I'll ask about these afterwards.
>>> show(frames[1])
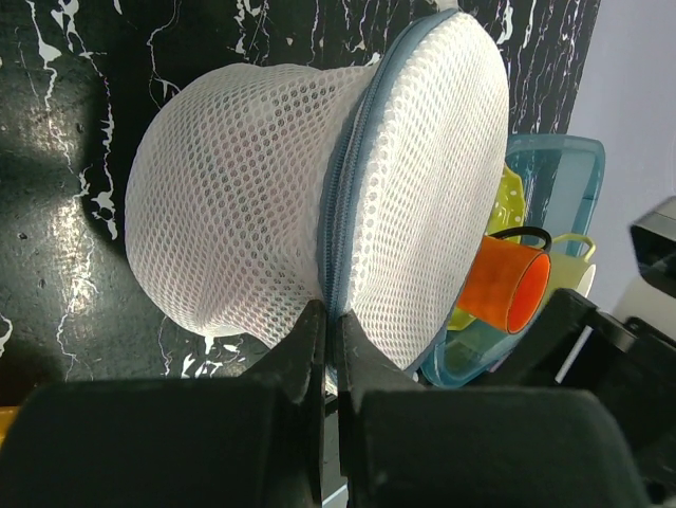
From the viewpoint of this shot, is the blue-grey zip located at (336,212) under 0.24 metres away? yes
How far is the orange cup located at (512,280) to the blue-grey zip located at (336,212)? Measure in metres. 0.302 metres
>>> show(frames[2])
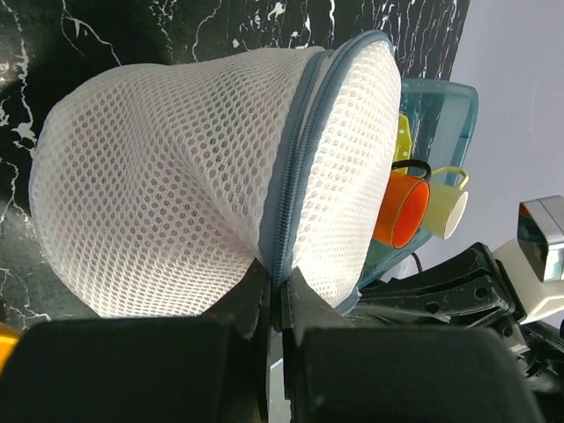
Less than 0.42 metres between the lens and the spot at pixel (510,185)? no
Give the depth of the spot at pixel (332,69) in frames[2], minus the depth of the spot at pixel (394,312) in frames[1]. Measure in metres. -0.053 metres
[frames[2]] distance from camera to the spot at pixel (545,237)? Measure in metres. 0.200 metres
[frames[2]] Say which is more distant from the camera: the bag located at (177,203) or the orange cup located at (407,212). the orange cup
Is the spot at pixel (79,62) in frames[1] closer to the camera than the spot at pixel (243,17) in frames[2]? yes
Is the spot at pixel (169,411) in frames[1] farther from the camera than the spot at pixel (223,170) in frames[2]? no
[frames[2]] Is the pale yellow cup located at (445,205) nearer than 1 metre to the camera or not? yes
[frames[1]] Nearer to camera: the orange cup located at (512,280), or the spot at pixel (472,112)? the spot at pixel (472,112)
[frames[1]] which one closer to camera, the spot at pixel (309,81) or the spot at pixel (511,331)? the spot at pixel (309,81)
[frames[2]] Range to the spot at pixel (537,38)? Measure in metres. 0.563 metres
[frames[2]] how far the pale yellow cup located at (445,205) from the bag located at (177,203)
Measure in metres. 0.469 metres
